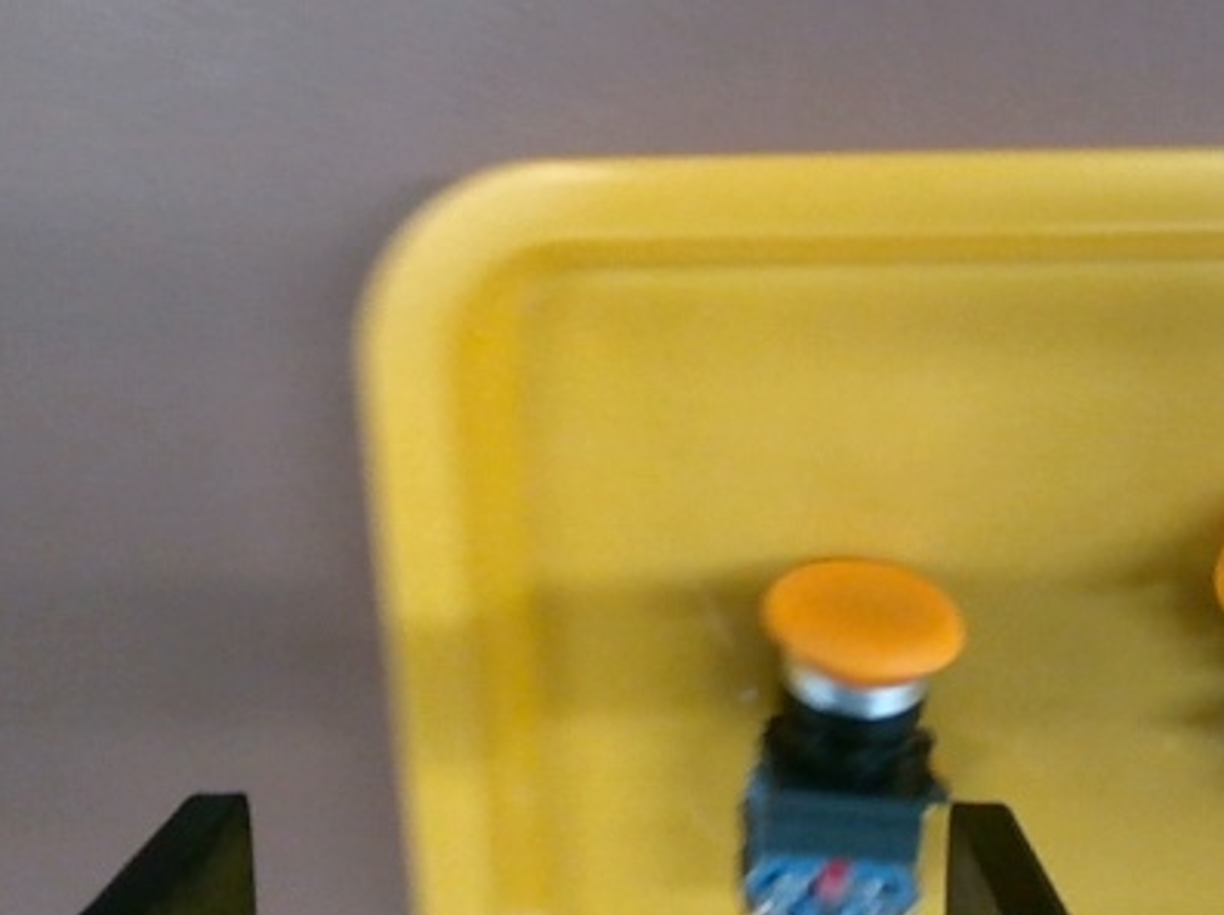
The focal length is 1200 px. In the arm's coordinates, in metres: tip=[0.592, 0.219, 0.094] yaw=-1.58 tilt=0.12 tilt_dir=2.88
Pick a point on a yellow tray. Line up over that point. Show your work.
Yellow tray: at (1025, 377)
Where the gripper would land: (652, 557)
Gap right in the picture ≈ 0.080 m
Gap up in the picture ≈ 0.041 m
Picture right, in the arm's axes = (cos(yaw), sin(yaw)) = (cos(-1.58), sin(-1.58)) = (-0.009, -1.000)
Picture up, in the arm's axes = (-sin(yaw), cos(yaw)) = (1.000, -0.009)
Move = gap right × picture right + gap up × picture up = 0.080 × (-0.009, -1.000) + 0.041 × (1.000, -0.009) = (0.040, -0.080) m
New position = tip + move = (0.592, 0.219) + (0.040, -0.080) = (0.632, 0.139) m
Distance to move = √(0.040² + (-0.080)²) = 0.089 m
Lined up to begin with (within 0.02 m)? 0.089 ≥ 0.02, so no
